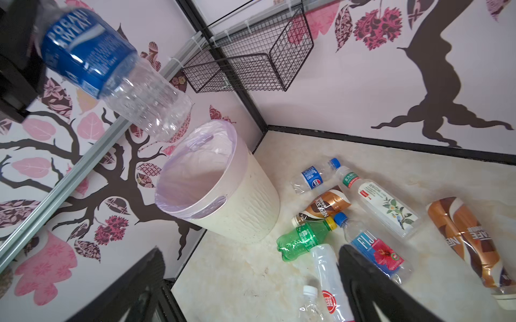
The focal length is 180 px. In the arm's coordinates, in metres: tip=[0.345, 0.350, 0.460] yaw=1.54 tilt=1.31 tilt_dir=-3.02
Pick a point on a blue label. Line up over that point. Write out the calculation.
Blue label: pixel (108, 70)
Spot straight below the gripper: below the picture
Error right in the picture: about -0.097 m
Error up in the picture: about 0.142 m
Picture right, in the arm's axes = (cos(yaw), sin(yaw)) = (cos(1.54), sin(1.54)) = (0.031, 1.000)
Picture up, in the arm's axes = (-sin(yaw), cos(yaw)) = (-1.000, 0.031)
Move = error right * picture right + error up * picture up = -0.097 * (0.031, 1.000) + 0.142 * (-1.000, 0.031) = (-0.145, -0.093) m
Goal = tip + move = (0.345, 0.350) + (-0.145, -0.093) = (0.200, 0.257) m
Length of the move = sqrt((-0.145)^2 + (-0.093)^2) = 0.172 m
Lined up to begin with (within 0.02 m)? 0.172 >= 0.02, so no
